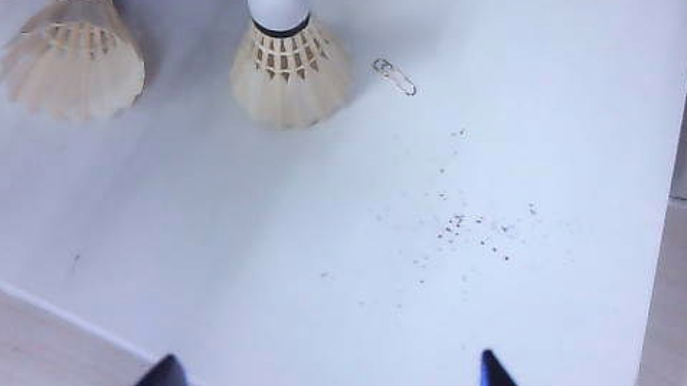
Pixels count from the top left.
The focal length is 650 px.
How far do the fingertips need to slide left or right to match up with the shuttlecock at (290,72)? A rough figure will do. 46 millimetres to the left
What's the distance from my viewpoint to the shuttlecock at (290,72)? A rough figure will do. 306 millimetres
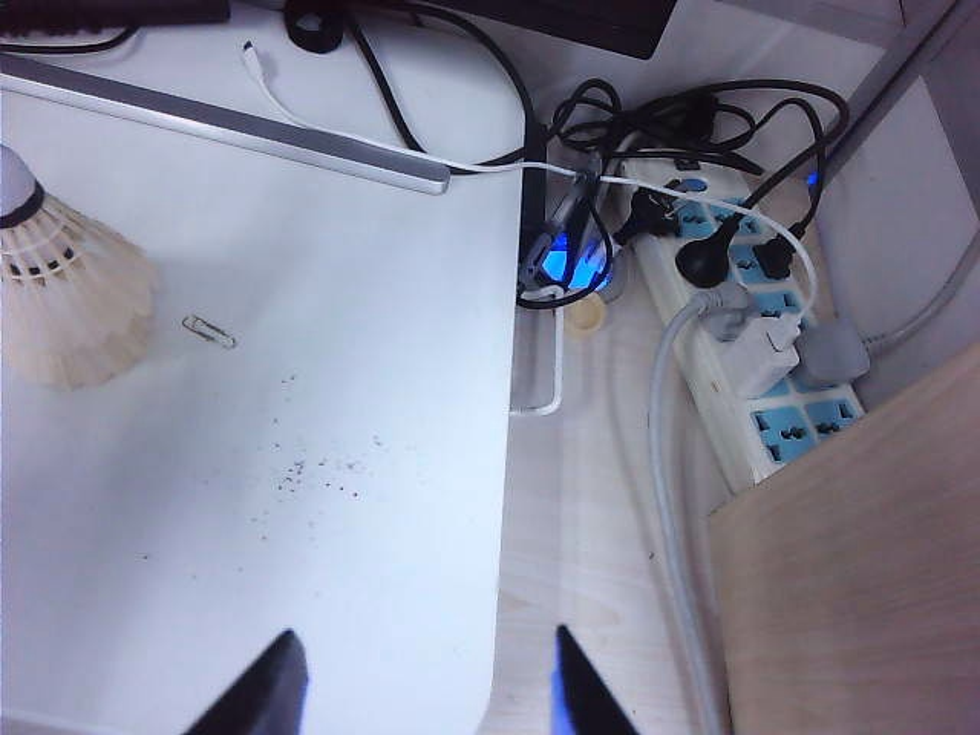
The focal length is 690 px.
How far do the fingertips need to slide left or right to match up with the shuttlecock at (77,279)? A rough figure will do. 160 millimetres to the left
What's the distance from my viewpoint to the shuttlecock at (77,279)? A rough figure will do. 275 millimetres
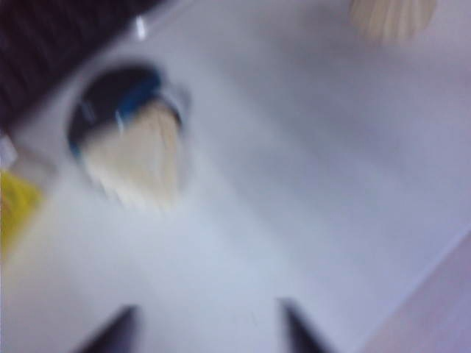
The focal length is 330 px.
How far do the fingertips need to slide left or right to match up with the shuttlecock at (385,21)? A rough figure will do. 114 millimetres to the right
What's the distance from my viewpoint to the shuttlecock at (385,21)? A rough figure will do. 249 millimetres
